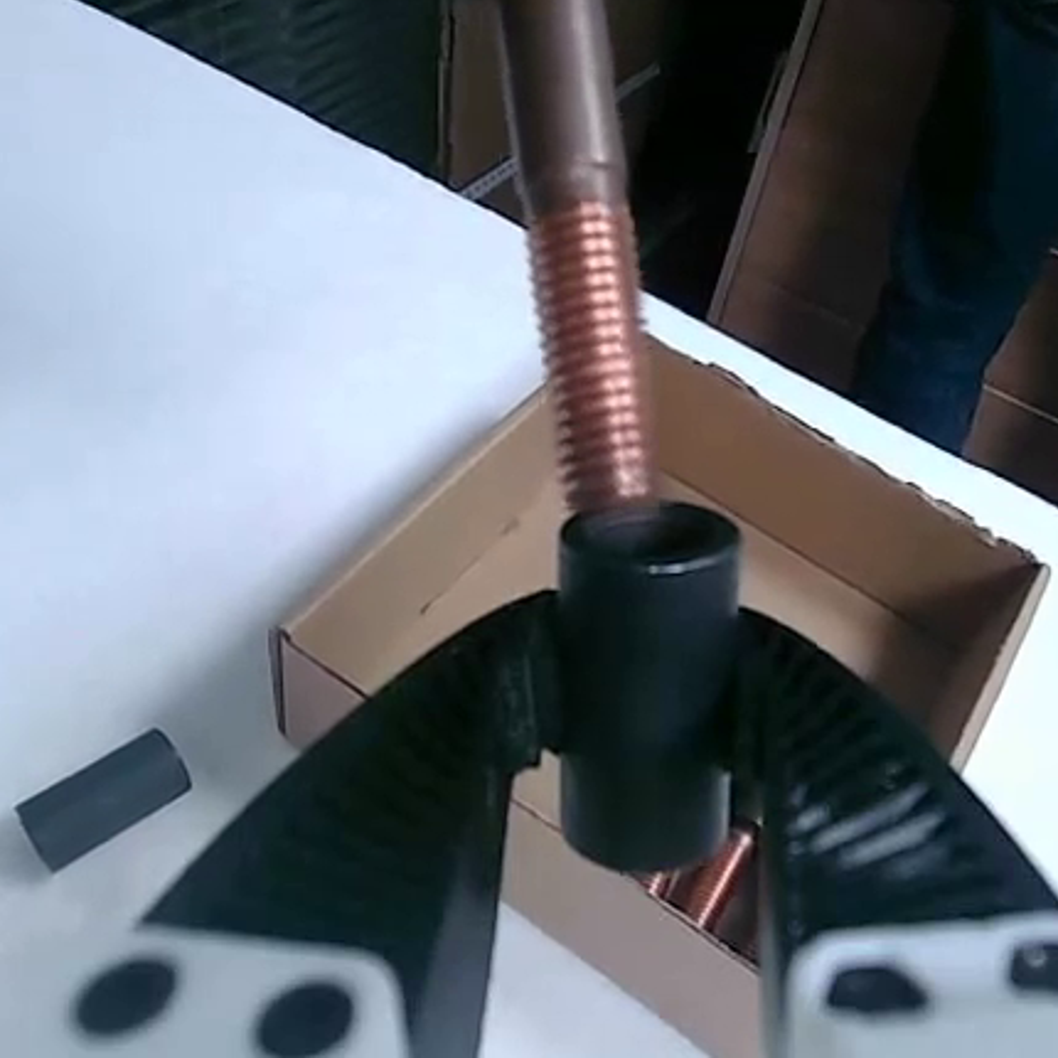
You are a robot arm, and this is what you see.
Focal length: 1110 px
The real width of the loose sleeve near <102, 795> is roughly 1.8 cm.
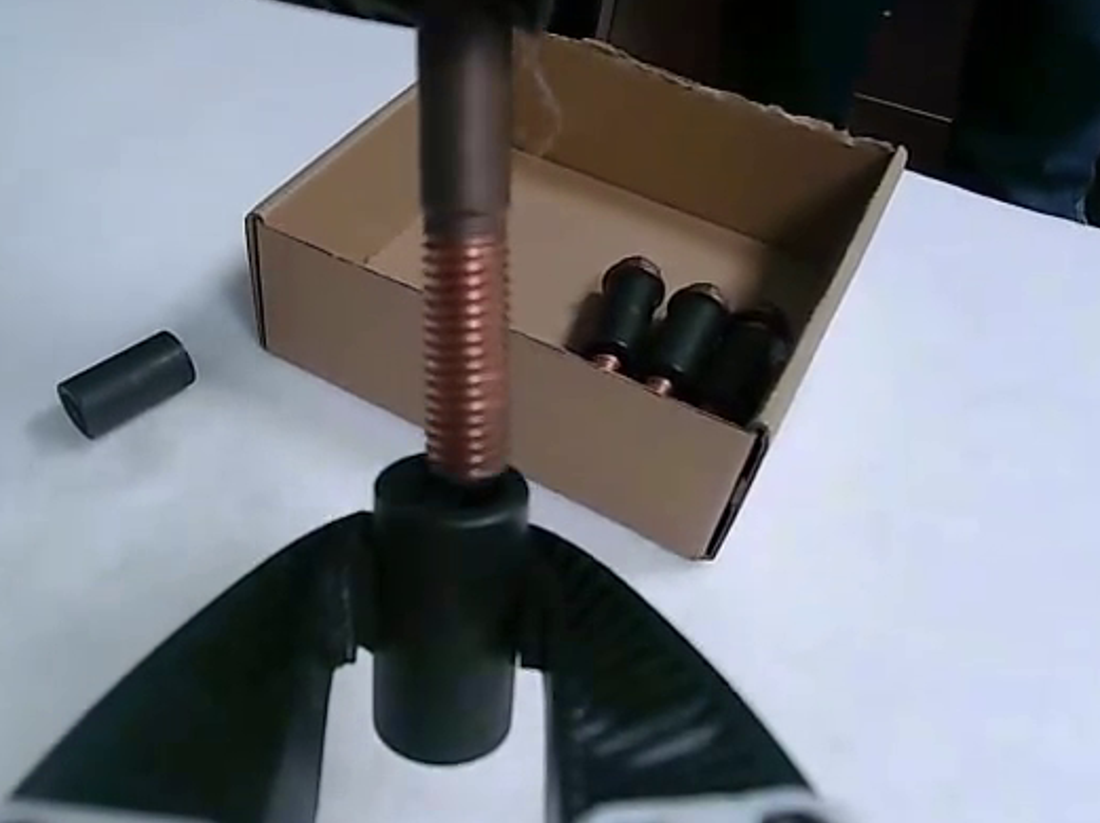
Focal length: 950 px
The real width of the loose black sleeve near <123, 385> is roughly 1.8 cm.
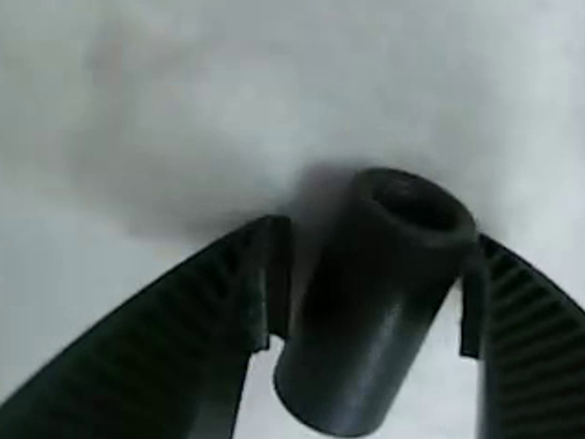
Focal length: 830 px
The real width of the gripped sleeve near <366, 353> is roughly 1.9 cm.
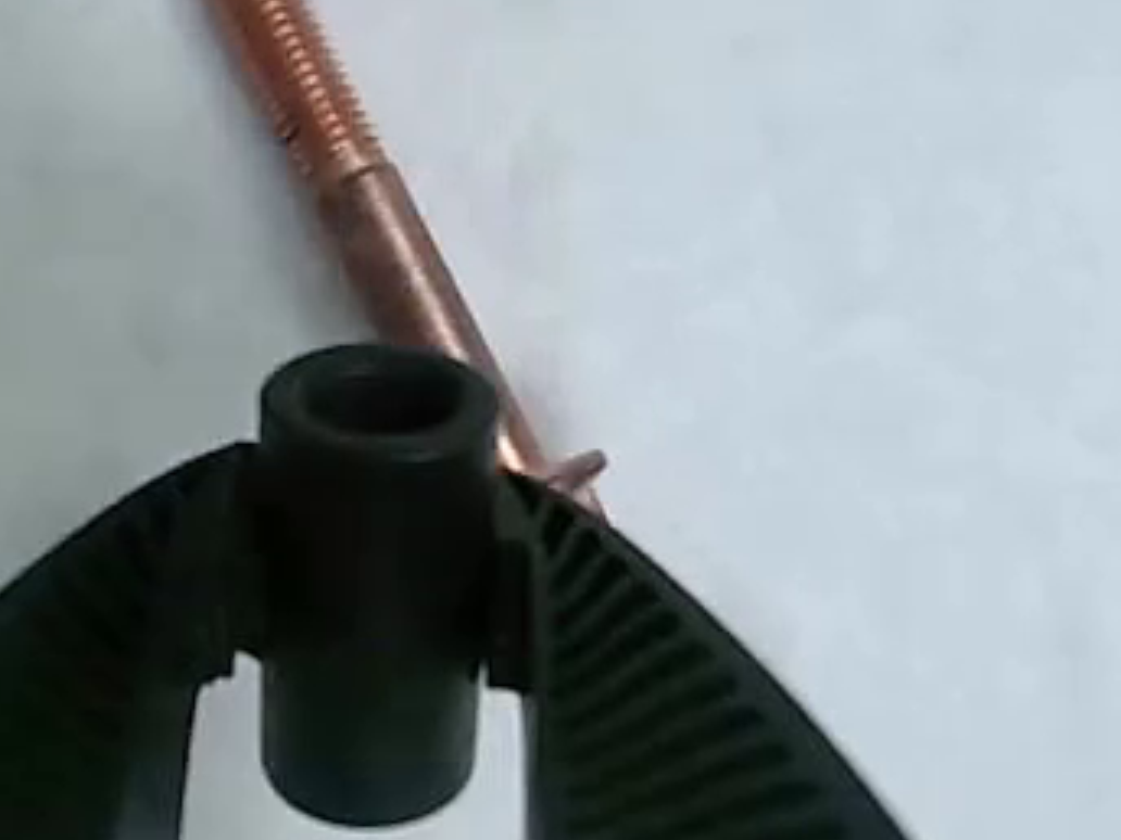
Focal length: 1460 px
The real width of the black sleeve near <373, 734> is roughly 1.9 cm.
